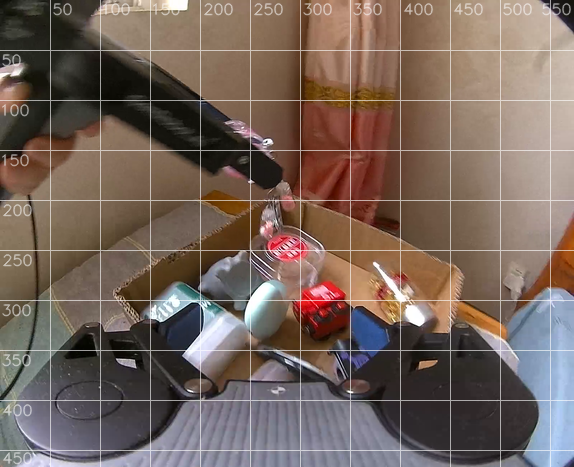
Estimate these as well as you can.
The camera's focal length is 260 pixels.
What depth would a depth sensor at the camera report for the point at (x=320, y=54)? It's 50.9 centimetres away.
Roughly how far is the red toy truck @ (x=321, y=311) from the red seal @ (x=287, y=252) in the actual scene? 8.0 centimetres
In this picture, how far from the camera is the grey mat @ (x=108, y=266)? It's 32.4 centimetres away.
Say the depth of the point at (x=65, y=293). Looks like 27.8 centimetres.
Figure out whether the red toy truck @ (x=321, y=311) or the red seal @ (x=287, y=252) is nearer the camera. The red toy truck.
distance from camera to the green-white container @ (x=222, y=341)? About 19.8 centimetres from the camera.
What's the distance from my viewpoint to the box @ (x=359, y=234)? The box @ (x=359, y=234) sits about 31.5 centimetres away.
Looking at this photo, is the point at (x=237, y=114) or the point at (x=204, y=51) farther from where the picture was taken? My answer is the point at (x=237, y=114).
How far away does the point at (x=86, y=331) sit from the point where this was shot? Estimated at 7.5 centimetres.
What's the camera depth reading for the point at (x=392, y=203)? Looks like 95.2 centimetres.
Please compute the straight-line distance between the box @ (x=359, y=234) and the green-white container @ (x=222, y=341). Estimated: 20.5 centimetres.
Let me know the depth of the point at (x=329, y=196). The camera is 72.5 centimetres from the point at (x=329, y=196).
